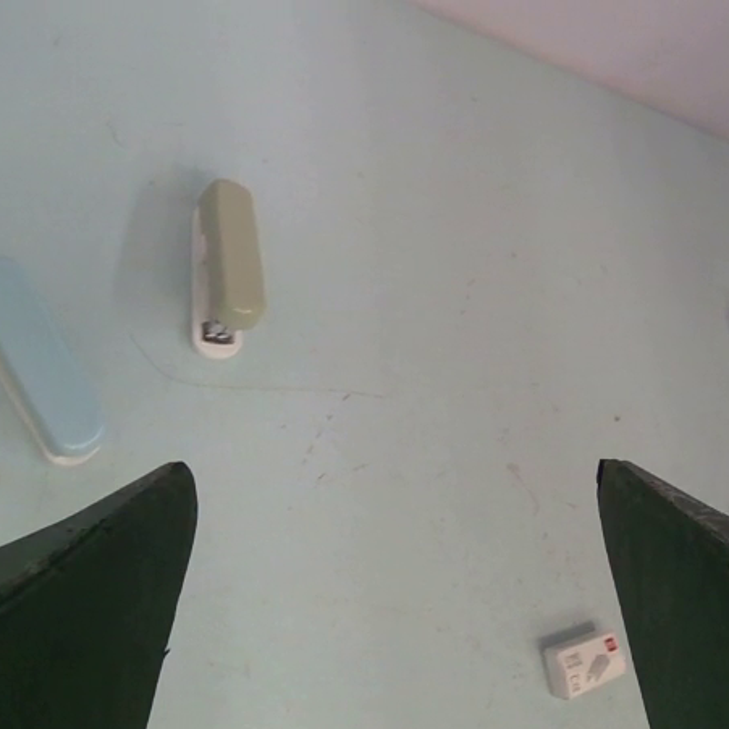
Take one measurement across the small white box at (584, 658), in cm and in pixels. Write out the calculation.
True size ≈ 3.3 cm
Edges: (578, 639), (594, 688)
Size in pixels = √((594 − 578)² + (688 − 639)²) = 52 px
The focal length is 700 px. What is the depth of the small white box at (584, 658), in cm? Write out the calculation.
Depth = focal length × true size / size in pixels = 700 × 3.3 / 52 = 44.4 cm
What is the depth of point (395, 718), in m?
0.404
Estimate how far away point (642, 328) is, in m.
0.633
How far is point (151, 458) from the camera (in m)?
0.388
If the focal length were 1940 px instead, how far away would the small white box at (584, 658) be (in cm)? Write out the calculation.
Depth = focal length × true size / size in pixels = 1940 × 3.3 / 52 = 123.1 cm
